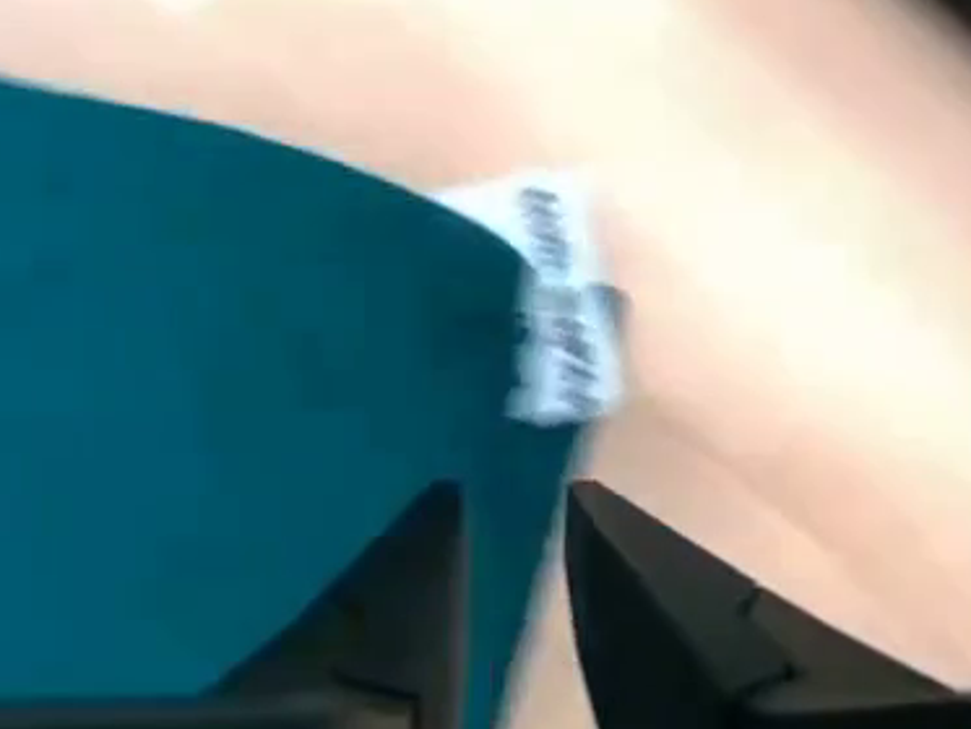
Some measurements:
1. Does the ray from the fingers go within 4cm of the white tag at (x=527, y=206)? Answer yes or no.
Yes
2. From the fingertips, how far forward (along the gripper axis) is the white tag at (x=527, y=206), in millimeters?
80
